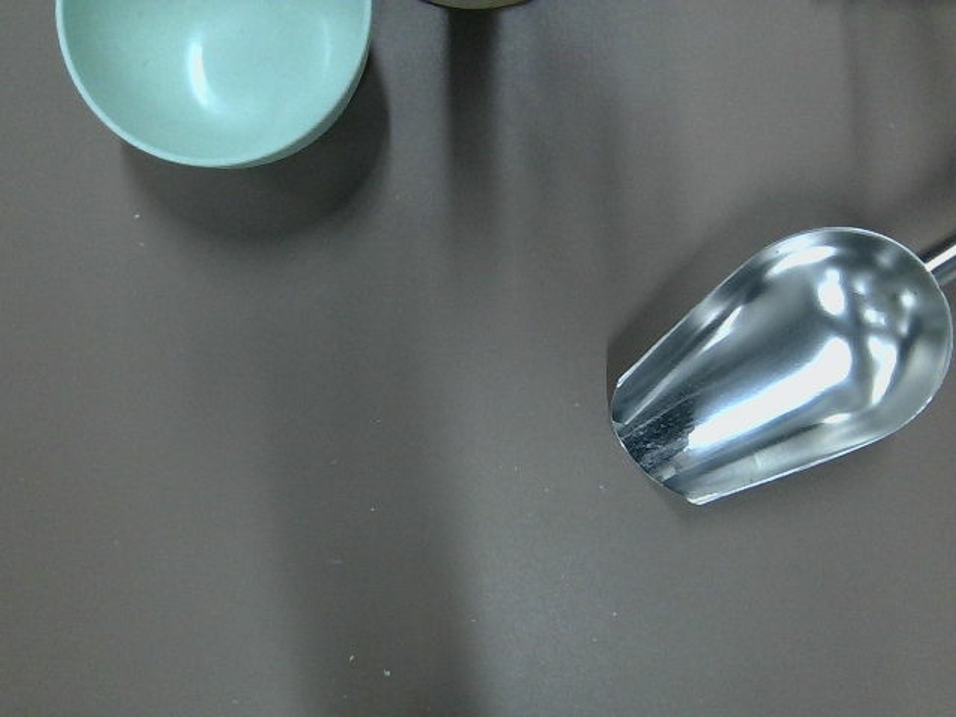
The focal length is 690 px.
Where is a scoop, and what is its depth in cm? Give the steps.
Pixel: (817, 350)
Opposite edges: (755, 256), (831, 457)
Size in pixels = sqrt((831 - 755)^2 + (457 - 256)^2) = 215 px
Physical size ≈ 9.8 cm
Depth = focal length * physical size / size in pixels = 690 * 9.8 / 215 = 31.5 cm
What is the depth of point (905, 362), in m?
0.304
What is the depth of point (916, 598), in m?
0.339
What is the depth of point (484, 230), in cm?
33.9
